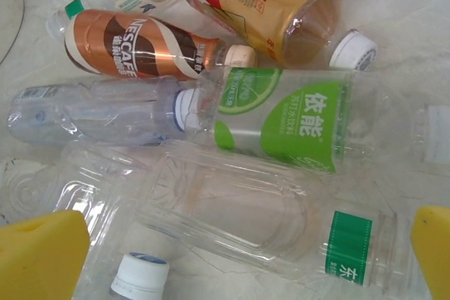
For a viewer looking at a mirror reflection of this photo, which item sits on the right-hand side, the lime-green-labelled bottle @ [297, 118] or the brown coffee bottle @ [140, 47]?
Answer:
The brown coffee bottle
Swinging the camera to the left, is the lime-green-labelled bottle @ [297, 118] lost from view earlier or later than the middle of the current shot?
Answer:
Earlier
